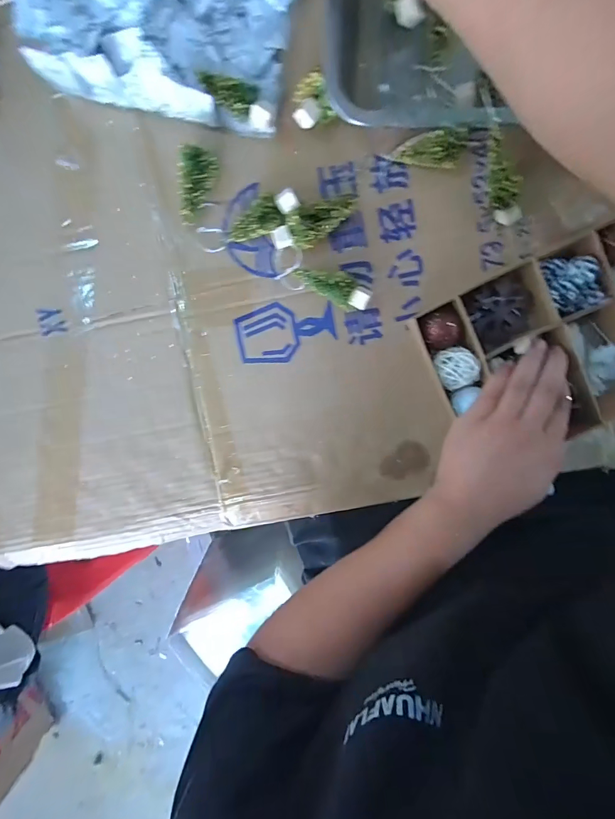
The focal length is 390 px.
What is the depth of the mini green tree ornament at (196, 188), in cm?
35.5
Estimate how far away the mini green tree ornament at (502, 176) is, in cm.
33.3
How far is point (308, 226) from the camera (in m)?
0.343
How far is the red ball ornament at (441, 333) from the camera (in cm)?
36.8
